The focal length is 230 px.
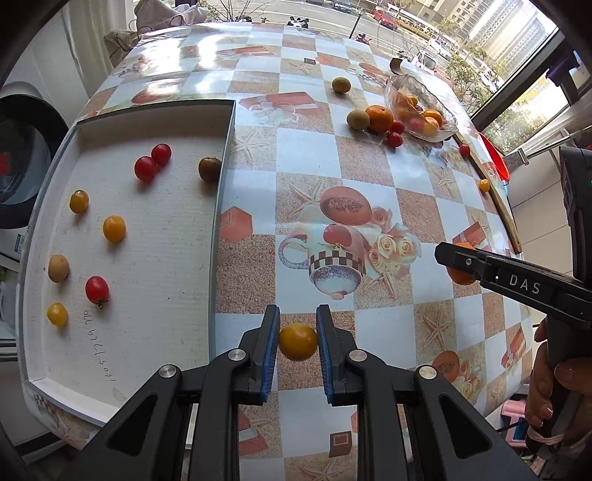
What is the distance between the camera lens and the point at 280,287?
0.582 feet

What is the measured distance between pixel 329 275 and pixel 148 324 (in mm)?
152

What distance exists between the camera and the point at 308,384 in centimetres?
15.9

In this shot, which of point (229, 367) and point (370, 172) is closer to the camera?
point (229, 367)

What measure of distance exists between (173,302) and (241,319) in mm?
54

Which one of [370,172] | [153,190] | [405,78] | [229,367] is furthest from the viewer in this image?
[405,78]

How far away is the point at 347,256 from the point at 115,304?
0.665 ft

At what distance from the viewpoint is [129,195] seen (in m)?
0.164

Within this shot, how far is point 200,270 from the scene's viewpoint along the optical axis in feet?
0.536

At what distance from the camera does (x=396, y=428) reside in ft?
0.136

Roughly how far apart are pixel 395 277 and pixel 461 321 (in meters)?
0.112

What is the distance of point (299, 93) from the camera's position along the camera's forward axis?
0.248m

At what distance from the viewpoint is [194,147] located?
0.192 metres

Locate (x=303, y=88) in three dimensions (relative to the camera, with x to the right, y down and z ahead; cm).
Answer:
(0.7, -22.6, 25.4)

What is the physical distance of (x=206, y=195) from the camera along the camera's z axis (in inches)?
7.13

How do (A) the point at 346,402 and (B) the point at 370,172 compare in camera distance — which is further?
(B) the point at 370,172

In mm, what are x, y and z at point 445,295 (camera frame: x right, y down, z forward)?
(161, 46, 210)

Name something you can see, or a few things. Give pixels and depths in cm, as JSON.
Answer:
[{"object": "white tray", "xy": [222, 178], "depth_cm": 16.0}, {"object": "yellow tomato", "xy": [298, 341], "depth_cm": 10.9}]
